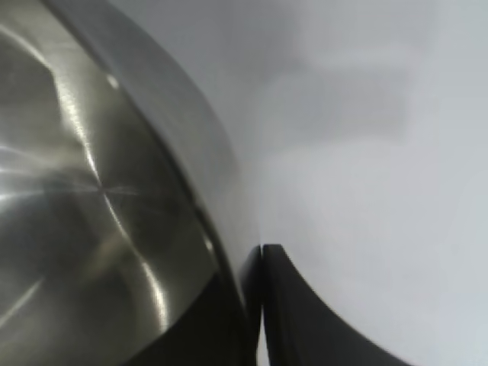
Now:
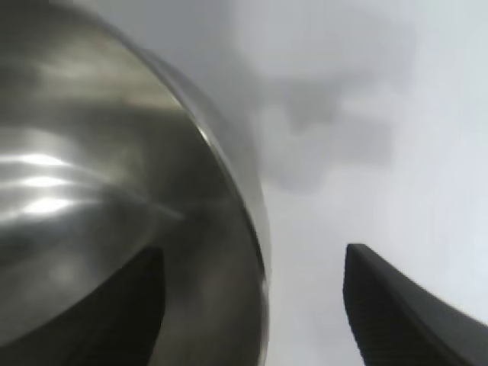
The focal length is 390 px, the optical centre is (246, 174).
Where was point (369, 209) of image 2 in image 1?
[269, 136]
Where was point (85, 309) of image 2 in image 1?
on the gripper
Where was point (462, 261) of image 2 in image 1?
[335, 180]
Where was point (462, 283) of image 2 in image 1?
[336, 197]
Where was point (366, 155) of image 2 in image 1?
[267, 91]
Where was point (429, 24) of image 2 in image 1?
out of view
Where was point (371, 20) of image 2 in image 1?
out of view
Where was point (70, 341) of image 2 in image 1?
on the gripper
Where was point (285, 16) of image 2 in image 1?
out of view
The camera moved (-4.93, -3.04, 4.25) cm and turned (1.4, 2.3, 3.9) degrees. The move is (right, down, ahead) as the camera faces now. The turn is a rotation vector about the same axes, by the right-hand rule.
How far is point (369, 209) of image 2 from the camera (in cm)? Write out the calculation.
Match in image 1: (269, 136)
Lens distortion: small
With the camera's turn undone = (269, 136) rotated by (-1.4, -2.3, -3.9) degrees = (251, 145)
Parallax in x = 251 - 369 = -118 px
Pixels from centre = 251 - 246 = 5 px
Depth = (focal length * move right - pixels from centre * move ahead) / parallax = (390 * (-4.93) - 5 * 4.25) / (-118) = (-1922.7 - 21.25) / (-118) = -1943.95 / (-118) = 16.5 cm
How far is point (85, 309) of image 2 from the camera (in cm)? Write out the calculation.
Match in image 1: it moves with the camera, so can't triangulate
Depth by eye: about 8.3 cm
